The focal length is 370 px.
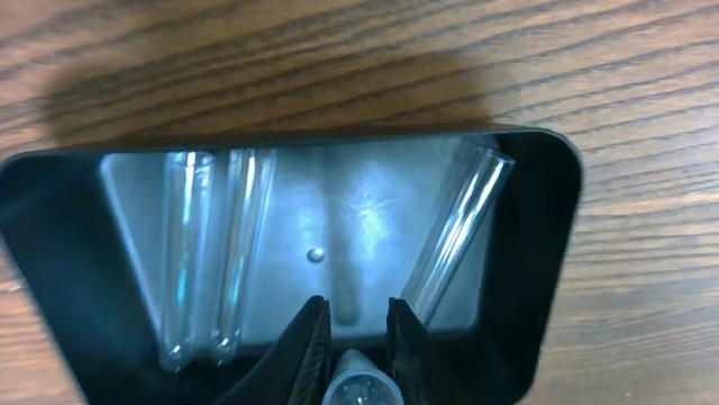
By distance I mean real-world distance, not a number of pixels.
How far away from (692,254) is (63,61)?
0.297 metres

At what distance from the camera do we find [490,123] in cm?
15.1

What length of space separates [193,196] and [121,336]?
70mm

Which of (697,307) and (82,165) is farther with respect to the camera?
(697,307)

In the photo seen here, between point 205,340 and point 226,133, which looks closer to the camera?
point 226,133

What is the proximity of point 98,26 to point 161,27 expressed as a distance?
0.023 meters

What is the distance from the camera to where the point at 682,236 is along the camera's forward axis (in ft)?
0.603

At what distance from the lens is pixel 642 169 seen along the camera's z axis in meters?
0.167

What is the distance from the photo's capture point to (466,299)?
0.602 ft

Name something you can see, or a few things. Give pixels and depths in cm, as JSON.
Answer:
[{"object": "single tube", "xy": [454, 234], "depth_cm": 16.9}, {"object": "black rectangular plastic tray", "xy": [538, 280], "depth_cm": 14.3}]

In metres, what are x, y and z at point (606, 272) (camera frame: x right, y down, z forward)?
(0.129, 0.035, 0.190)

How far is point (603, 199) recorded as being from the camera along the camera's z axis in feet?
0.563

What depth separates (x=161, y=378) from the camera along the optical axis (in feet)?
0.581

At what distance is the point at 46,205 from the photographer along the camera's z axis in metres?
0.122

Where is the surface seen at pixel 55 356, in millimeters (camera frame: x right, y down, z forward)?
(-155, 77, 186)

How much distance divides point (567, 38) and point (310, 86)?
102mm

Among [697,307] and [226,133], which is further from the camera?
[697,307]

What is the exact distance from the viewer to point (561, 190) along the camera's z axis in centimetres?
12.6
